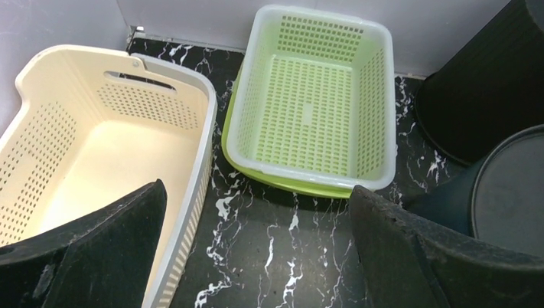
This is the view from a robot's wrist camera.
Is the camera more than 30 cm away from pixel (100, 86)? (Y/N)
Y
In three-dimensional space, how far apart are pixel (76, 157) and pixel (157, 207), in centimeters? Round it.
53 cm
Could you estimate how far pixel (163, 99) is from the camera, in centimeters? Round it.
52 cm
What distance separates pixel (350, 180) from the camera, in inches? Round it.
20 in
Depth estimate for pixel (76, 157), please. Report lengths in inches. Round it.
22 in
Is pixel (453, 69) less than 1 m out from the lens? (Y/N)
Y
